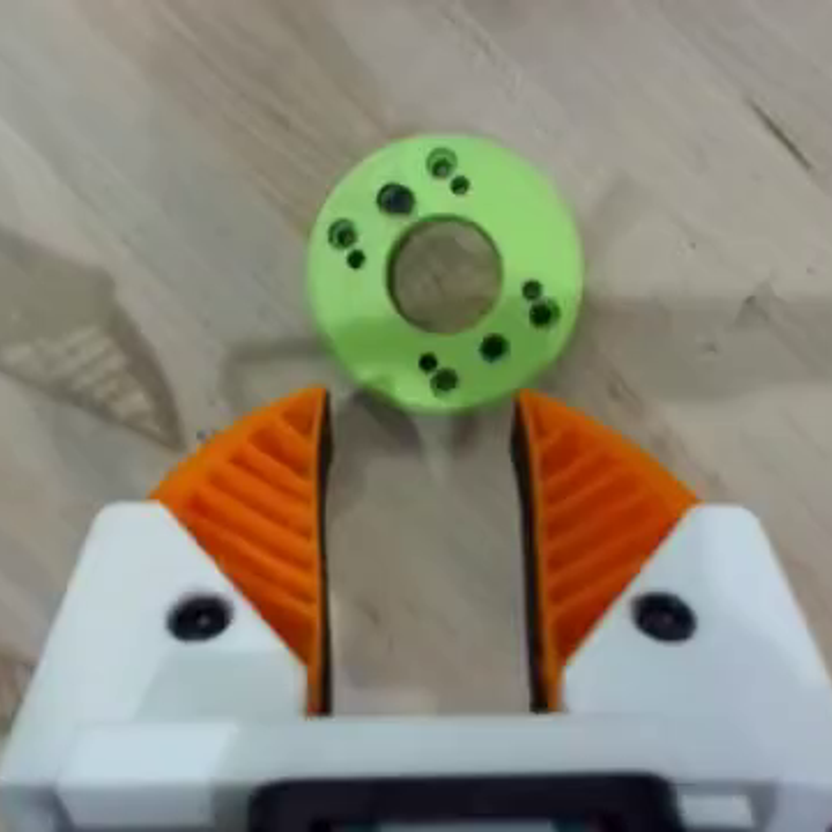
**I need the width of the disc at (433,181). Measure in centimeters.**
8.7 centimeters

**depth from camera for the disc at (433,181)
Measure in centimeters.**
26.7 centimeters

